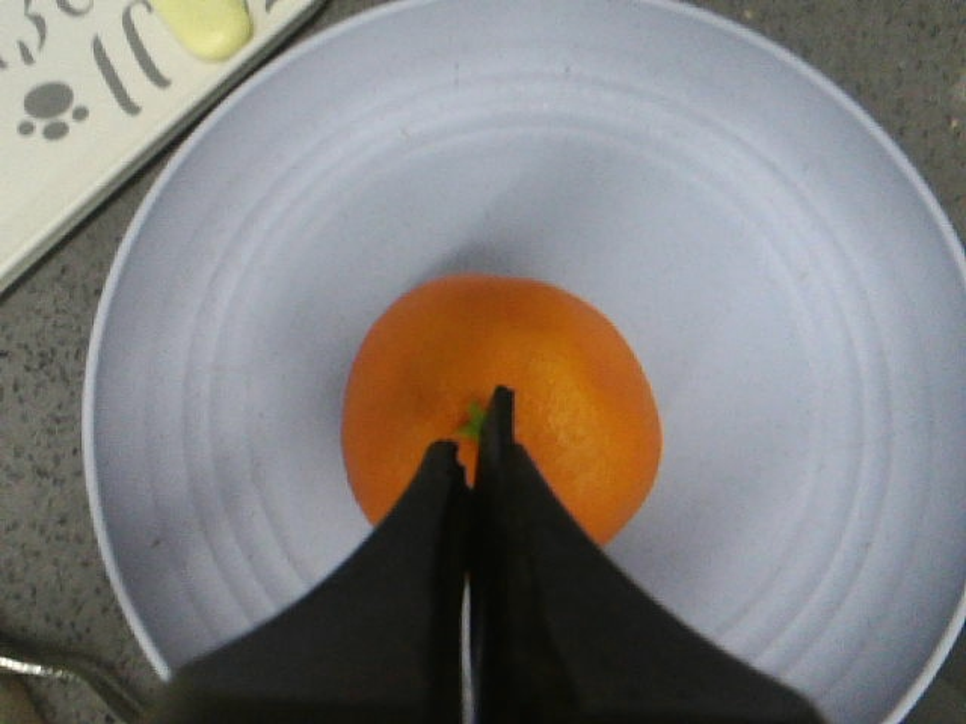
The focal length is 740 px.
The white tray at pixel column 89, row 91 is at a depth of 22.3 cm.
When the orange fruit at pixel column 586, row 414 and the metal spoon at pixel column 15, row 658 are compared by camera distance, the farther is the metal spoon.
